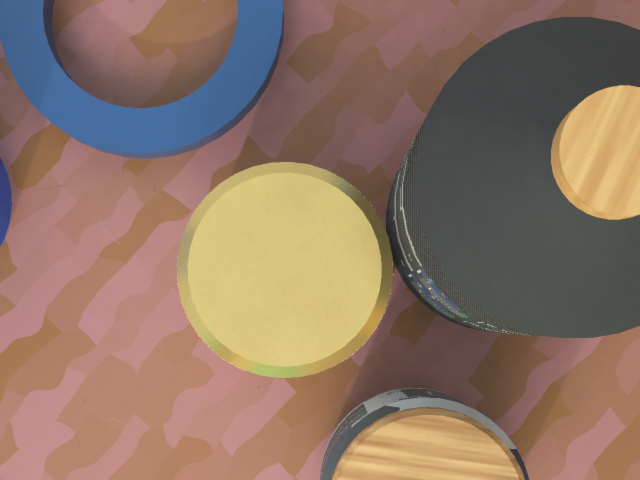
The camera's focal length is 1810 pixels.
### I want to know how far the bottle near (529, 185) is from the camera.
around 44.7 centimeters

### I want to know how far the can near (284, 270) is from the camera.
around 61.6 centimeters

### I want to know how far the spot at (280, 218) is from the camera.
around 61.6 centimeters

### I want to know how far the spot at (238, 271) is from the camera.
around 61.6 centimeters

### I want to know how far the spot at (303, 18) is from the camera.
around 73.0 centimeters

### I want to know how far the spot at (473, 451) is from the camera.
around 61.1 centimeters

### Pick the nearer of the spot at (324, 234) and the spot at (636, 245).
the spot at (636, 245)

